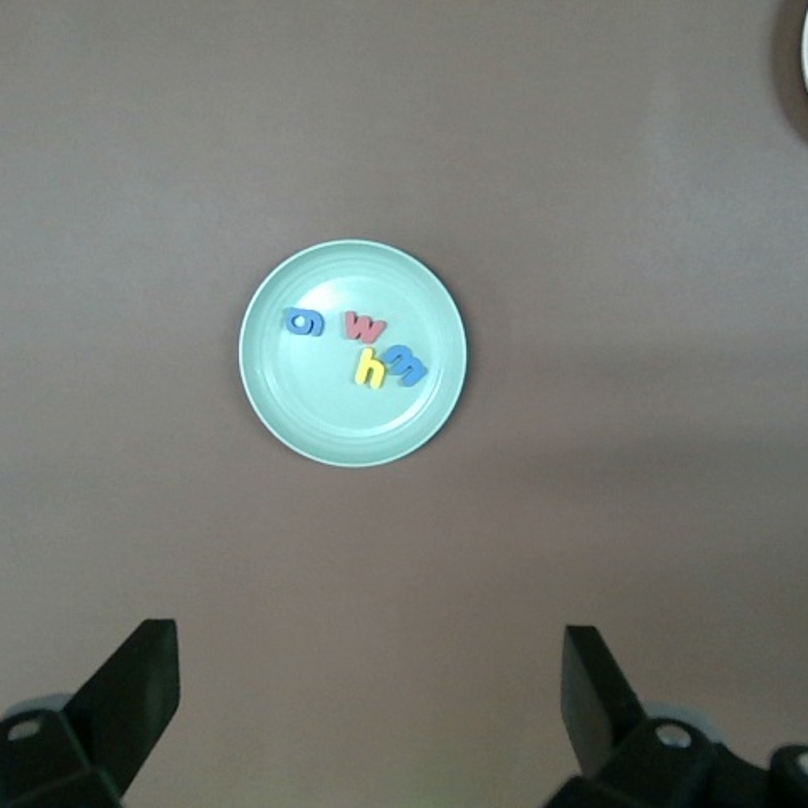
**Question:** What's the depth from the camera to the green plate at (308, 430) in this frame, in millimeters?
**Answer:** 599 mm

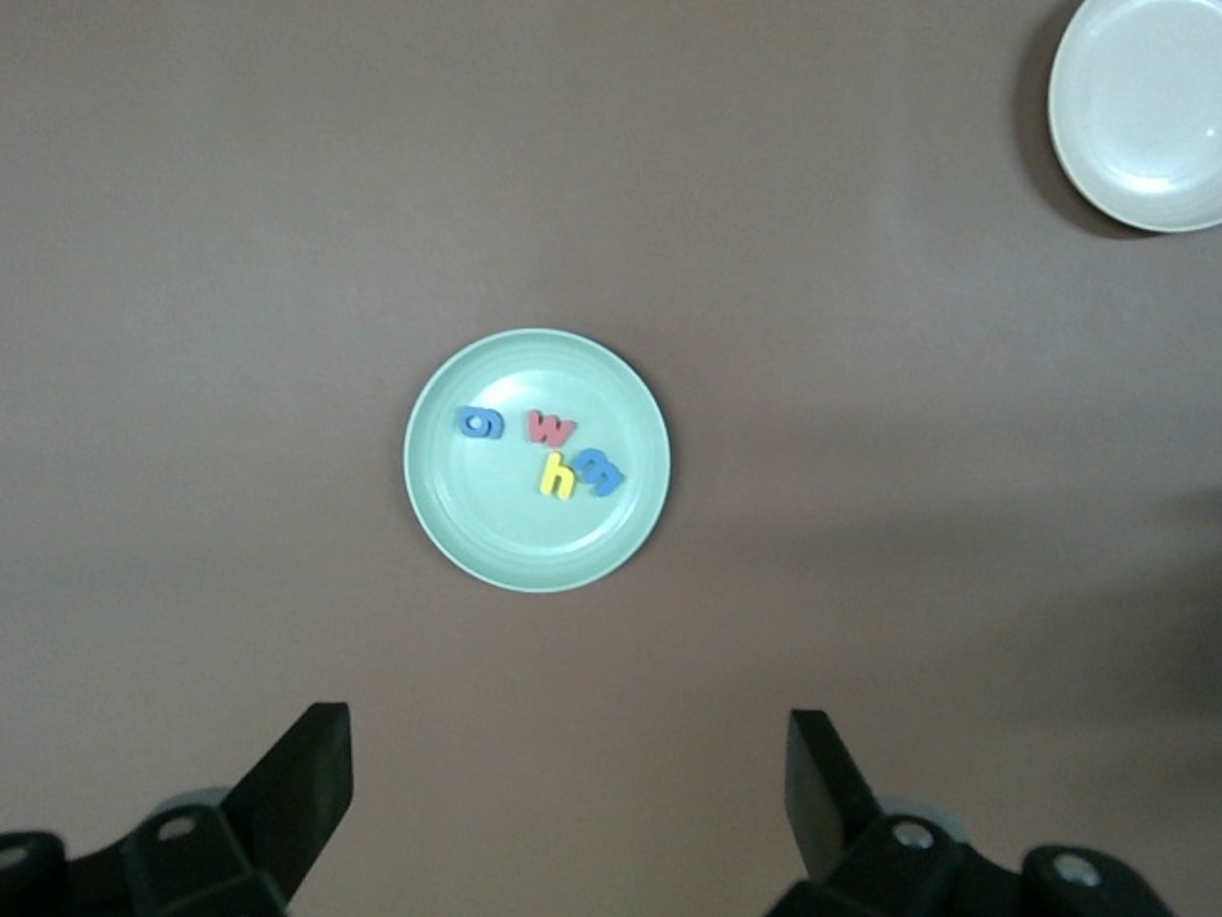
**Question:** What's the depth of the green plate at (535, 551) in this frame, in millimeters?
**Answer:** 583 mm

